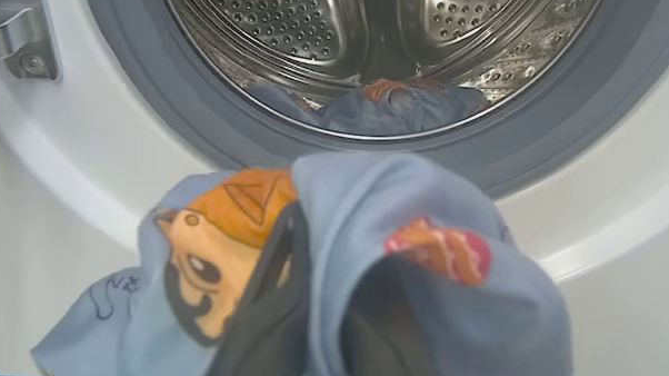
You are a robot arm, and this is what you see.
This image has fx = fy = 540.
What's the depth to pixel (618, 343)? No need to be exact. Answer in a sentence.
It's roughly 17 in from the lens.

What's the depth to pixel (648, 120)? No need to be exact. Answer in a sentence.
It's roughly 13 in from the lens.

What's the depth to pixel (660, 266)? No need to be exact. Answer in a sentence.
It's roughly 15 in from the lens.

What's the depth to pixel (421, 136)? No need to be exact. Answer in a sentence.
It's roughly 16 in from the lens.

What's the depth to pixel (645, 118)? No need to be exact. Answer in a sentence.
It's roughly 13 in from the lens.

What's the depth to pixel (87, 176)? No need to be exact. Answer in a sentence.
It's roughly 14 in from the lens.

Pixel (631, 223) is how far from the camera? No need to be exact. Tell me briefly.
About 15 in.

